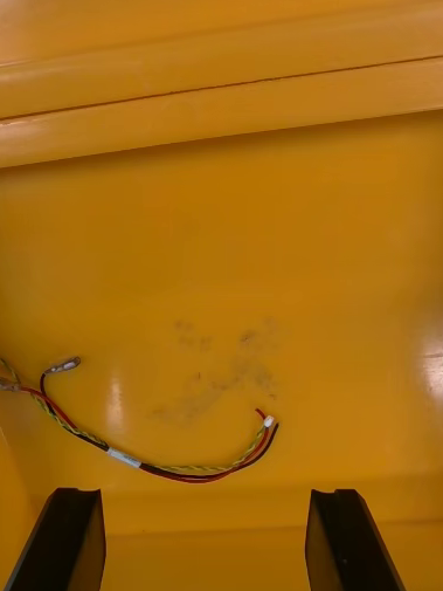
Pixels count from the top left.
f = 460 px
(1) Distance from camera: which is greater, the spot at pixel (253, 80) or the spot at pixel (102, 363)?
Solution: The spot at pixel (102, 363)
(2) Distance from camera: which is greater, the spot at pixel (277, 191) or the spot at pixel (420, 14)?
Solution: The spot at pixel (277, 191)
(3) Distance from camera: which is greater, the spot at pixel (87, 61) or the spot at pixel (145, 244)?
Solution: The spot at pixel (145, 244)
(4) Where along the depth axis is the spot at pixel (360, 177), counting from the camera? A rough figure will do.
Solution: 22 cm
